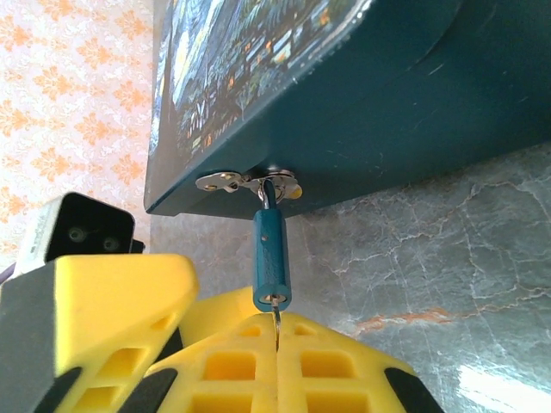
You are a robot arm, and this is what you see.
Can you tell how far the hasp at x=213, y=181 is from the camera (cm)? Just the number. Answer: 11.7
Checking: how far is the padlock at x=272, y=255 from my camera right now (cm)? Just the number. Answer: 9.5
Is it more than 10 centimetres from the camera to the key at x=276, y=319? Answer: no
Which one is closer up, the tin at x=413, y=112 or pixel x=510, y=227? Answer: tin at x=413, y=112
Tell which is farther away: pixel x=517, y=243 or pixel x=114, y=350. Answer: pixel x=517, y=243
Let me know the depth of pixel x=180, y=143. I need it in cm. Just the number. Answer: 13.0
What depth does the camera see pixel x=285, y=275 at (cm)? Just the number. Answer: 9.4
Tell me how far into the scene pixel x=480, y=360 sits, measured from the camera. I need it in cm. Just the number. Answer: 11.5
